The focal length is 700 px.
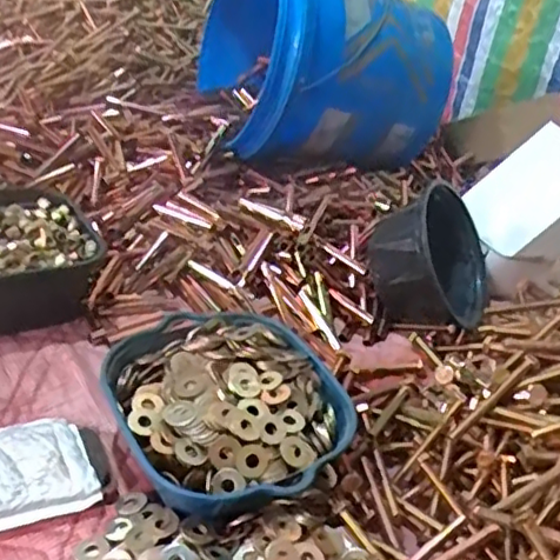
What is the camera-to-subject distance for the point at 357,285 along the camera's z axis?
806 millimetres

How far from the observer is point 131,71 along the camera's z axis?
1048mm

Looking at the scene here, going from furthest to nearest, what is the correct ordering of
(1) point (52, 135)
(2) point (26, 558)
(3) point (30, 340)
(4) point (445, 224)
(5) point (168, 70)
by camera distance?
1. (5) point (168, 70)
2. (1) point (52, 135)
3. (4) point (445, 224)
4. (3) point (30, 340)
5. (2) point (26, 558)

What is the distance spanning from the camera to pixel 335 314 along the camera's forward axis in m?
0.786

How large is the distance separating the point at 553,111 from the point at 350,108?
1.266 feet

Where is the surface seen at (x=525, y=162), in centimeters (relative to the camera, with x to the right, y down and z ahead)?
(30.9, -14.7, 88.1)

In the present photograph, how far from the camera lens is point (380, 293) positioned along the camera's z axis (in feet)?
2.572

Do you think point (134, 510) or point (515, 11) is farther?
point (515, 11)

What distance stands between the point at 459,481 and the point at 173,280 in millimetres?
361

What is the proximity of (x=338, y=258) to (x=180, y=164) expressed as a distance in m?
0.230

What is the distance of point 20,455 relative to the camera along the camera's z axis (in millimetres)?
541

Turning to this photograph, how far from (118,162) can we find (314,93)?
26.8 centimetres

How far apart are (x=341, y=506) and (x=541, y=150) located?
1.784 ft

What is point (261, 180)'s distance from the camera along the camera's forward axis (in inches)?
35.47

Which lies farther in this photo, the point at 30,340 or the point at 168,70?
the point at 168,70

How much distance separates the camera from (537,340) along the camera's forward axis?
0.617m

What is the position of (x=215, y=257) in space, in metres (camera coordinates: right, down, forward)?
(-0.074, -0.026, 0.807)

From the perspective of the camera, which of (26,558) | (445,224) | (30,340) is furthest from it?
(445,224)

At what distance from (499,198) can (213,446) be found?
1.782 feet

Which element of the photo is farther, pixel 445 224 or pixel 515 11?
pixel 515 11

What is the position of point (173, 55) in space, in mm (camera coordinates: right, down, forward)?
(-172, -362, 1141)

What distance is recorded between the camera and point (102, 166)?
90.0 cm

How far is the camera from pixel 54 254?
666 mm
